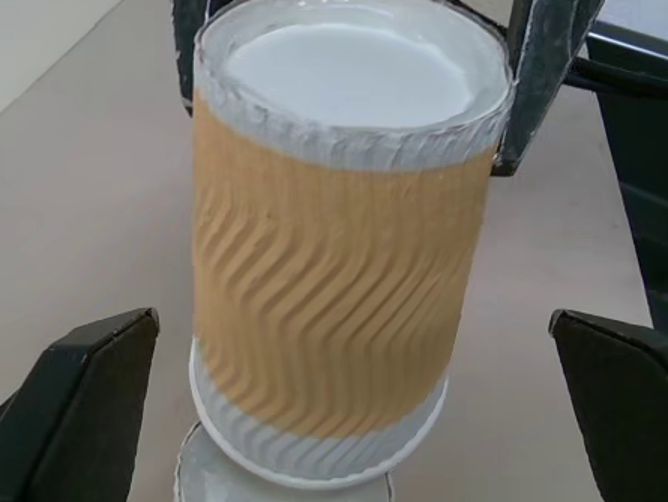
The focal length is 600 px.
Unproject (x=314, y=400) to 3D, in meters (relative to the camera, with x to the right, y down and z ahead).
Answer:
(-0.003, 0.026, 0.102)

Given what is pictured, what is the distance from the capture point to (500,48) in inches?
3.71

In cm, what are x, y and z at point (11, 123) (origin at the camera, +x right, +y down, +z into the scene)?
(-19.8, -7.8, 35.9)

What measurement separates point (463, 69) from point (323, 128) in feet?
0.094

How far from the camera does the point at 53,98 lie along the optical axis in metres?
0.384

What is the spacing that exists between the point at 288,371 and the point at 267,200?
0.030 m

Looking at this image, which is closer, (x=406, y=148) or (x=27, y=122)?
(x=406, y=148)

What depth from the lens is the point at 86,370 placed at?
0.070 meters

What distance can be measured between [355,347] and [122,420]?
0.037 m

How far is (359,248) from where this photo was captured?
3.40 inches

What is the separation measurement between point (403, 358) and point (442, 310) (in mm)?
10

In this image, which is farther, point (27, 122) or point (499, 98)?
point (27, 122)

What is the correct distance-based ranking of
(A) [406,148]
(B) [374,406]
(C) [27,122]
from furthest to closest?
(C) [27,122] > (B) [374,406] > (A) [406,148]

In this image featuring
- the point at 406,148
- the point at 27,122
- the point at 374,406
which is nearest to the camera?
the point at 406,148

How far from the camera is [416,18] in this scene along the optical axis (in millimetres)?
100

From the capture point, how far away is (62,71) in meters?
0.408

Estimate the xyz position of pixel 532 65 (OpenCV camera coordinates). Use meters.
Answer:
(0.032, -0.030, 0.098)

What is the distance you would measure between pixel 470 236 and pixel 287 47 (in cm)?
4.2

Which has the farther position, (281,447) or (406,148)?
(281,447)

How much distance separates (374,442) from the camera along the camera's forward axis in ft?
0.375

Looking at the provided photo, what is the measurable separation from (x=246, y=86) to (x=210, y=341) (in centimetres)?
4.6

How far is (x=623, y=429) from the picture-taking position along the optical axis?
3.27 inches

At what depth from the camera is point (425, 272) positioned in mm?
92
